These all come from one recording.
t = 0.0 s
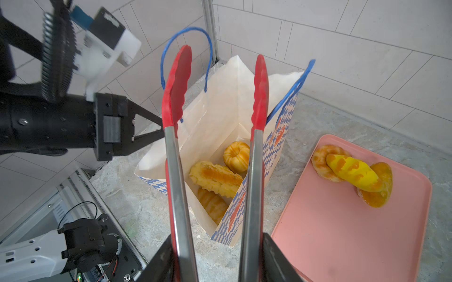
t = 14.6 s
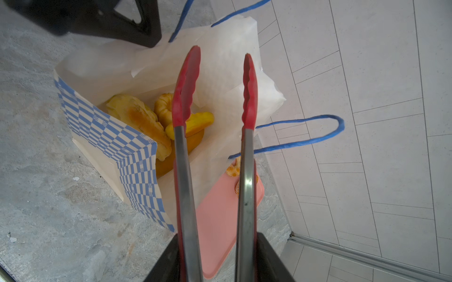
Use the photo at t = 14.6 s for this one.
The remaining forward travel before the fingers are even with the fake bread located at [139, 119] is 8.4 inches.
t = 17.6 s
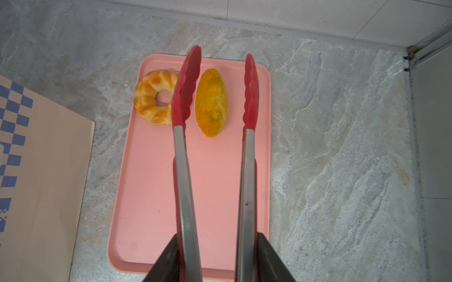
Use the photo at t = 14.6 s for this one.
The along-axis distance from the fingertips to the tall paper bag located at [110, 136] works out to 3.8 inches.
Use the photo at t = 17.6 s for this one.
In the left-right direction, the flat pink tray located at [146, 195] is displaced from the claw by 4.9 inches left.
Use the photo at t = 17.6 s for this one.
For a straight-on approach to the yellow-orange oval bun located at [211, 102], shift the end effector 0.3 inches left and 1.5 inches up.
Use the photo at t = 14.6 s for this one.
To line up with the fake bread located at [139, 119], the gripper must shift left.
